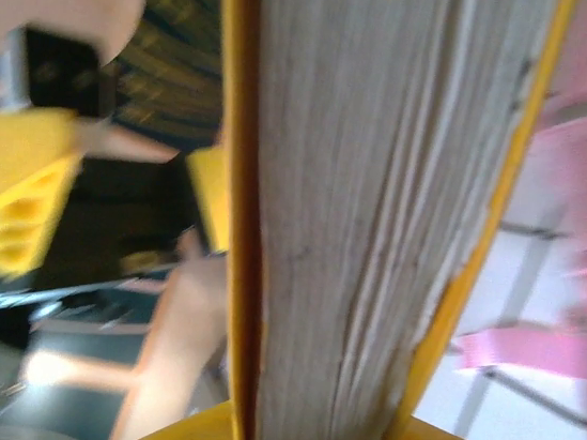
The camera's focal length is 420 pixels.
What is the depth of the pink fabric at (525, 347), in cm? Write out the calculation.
Real size ≈ 2.5 cm
Edges: (524, 365), (527, 327)
Size in pixels = √((527 - 524)² + (365 - 327)²) = 38 px
Distance from the camera = focal length · real size / size in pixels = 420 · 2.5 / 38 = 27.6 cm
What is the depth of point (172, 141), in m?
0.63
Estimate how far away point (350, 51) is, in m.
0.04
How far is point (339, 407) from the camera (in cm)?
5.7
